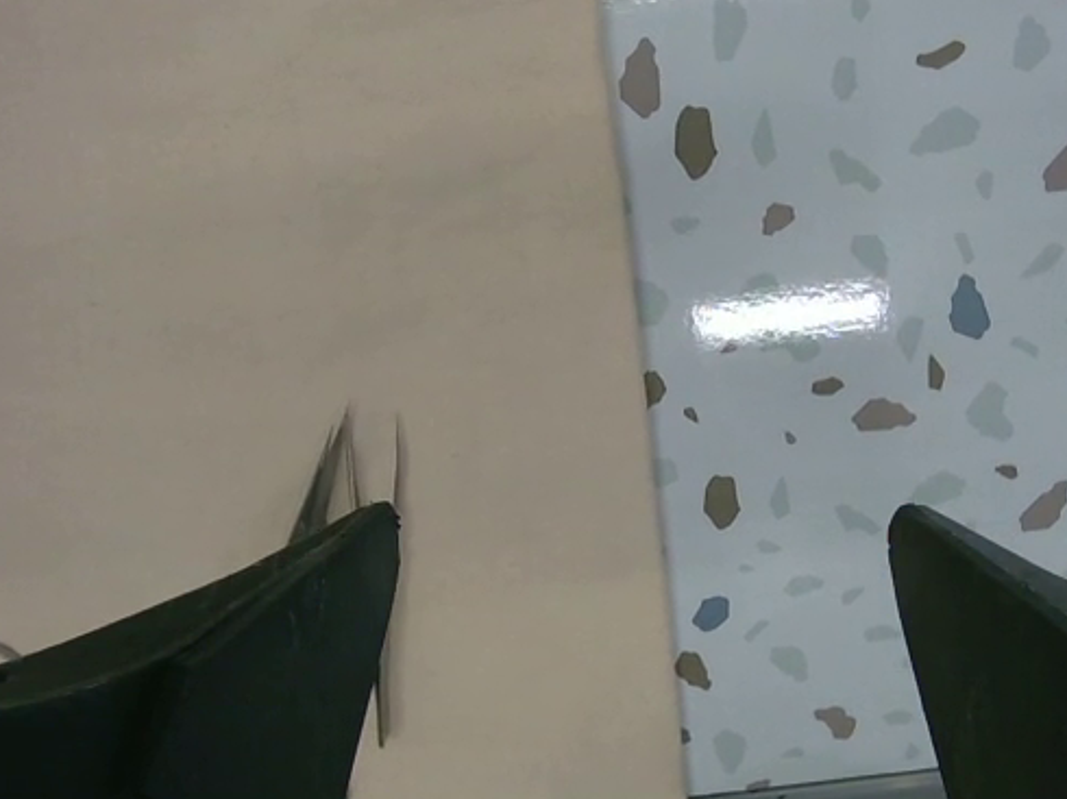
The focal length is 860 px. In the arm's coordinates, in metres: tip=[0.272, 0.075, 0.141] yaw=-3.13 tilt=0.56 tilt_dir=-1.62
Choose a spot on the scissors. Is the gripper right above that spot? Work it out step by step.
Scissors: pixel (340, 458)
Going straight down, the gripper lands at: (633, 351)
Error right in the image ≈ -0.095 m
Error up in the image ≈ -0.035 m
Image right, in the arm's axes = (cos(yaw), sin(yaw)) = (cos(-3.13), sin(-3.13)) = (-1.000, -0.012)
Image up, in the arm's axes = (-sin(yaw), cos(yaw)) = (0.012, -1.000)
Move = error right × image right + error up × image up = -0.095 × (-1.000, -0.012) + (-0.035) × (0.012, -1.000) = (0.095, 0.036) m
Target = tip + move = (0.272, 0.075) + (0.095, 0.036) = (0.367, 0.111) m
Length of the move = √(0.095² + 0.036²) = 0.102 m
Lined up (within 0.02 m)? 0.102 ≥ 0.02, so no
